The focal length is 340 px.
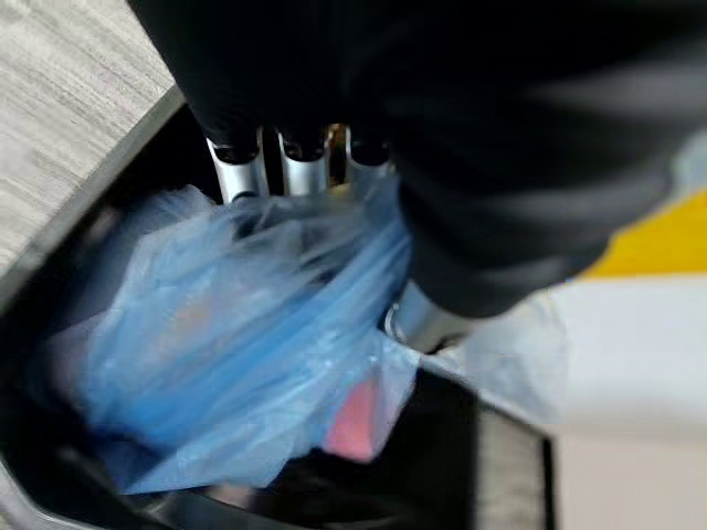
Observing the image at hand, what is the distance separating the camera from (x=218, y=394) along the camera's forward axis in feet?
0.41

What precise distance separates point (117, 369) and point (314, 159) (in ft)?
0.37

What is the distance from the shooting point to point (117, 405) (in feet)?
0.48

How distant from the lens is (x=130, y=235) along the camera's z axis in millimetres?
148

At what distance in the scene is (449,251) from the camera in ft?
0.21

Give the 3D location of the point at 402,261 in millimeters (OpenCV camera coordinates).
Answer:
(14, -8, 111)

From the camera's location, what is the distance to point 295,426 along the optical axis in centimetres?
13.2

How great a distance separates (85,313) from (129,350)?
0.03m

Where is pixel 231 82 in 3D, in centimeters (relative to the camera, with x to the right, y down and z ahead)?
(-2.6, -4.1, 7.0)

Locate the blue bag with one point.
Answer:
[232, 332]

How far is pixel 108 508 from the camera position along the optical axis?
6.38 inches

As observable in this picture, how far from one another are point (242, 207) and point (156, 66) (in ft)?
1.99

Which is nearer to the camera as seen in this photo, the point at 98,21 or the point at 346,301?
the point at 346,301

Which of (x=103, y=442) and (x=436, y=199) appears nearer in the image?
(x=436, y=199)

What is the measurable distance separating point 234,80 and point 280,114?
0.034 feet

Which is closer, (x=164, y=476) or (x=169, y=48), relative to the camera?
(x=169, y=48)

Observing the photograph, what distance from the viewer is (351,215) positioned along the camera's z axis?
11.8cm

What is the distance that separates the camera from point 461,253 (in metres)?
0.06
